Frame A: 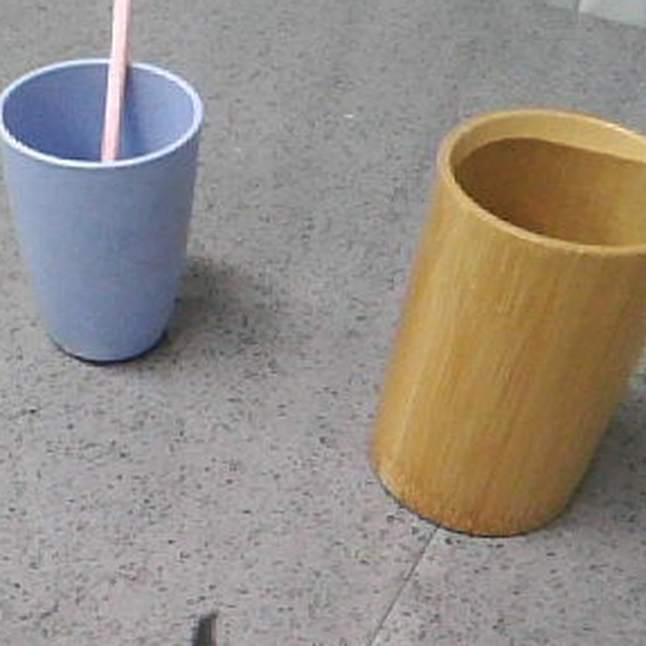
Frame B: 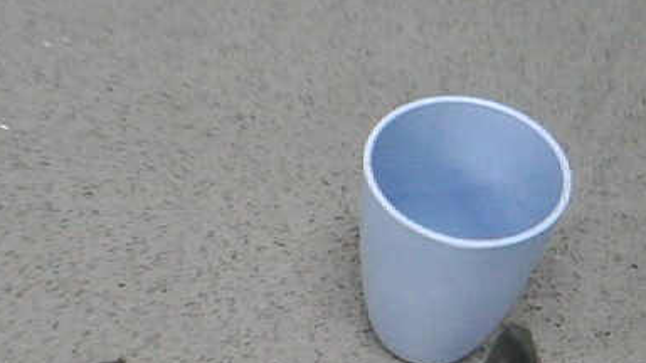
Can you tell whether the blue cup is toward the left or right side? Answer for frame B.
Right

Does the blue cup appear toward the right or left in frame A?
Left

